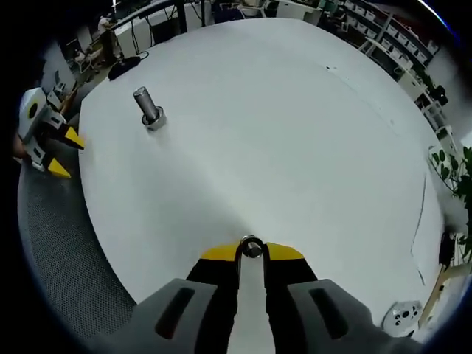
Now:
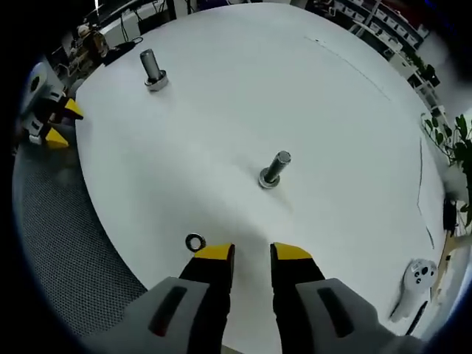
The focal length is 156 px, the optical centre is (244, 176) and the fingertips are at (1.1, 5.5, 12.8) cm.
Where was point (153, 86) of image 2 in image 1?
[149, 126]
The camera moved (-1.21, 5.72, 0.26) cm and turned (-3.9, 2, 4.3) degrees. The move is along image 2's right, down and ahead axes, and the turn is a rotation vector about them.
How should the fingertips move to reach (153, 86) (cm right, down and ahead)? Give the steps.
Same point in image 1: (149, 126)
Lens distortion: too large to triangulate
Estimated depth ≈ 17.1 cm
Right of the camera ≈ -13.4 cm
Down from the camera ≈ -13.2 cm
Offset = (right, down, depth) − fingertips = (-13.4, -13.2, 17.1) − (1.1, 5.5, 12.8) = (-14.5, -18.7, 4.3) cm
Between the fingers? no
